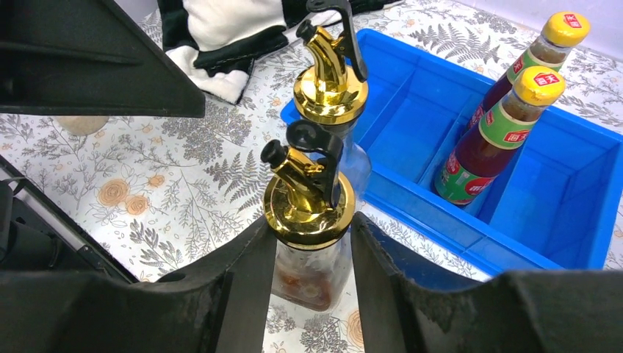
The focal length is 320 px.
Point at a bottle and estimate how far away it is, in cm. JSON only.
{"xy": [485, 148], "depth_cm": 29.6}
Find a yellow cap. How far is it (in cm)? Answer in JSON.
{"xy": [565, 31], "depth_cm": 26.8}
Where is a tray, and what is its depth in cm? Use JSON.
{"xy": [537, 223], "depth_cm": 38.7}
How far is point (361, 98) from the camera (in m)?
0.14
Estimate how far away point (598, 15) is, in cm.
52.3
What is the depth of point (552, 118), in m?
0.37
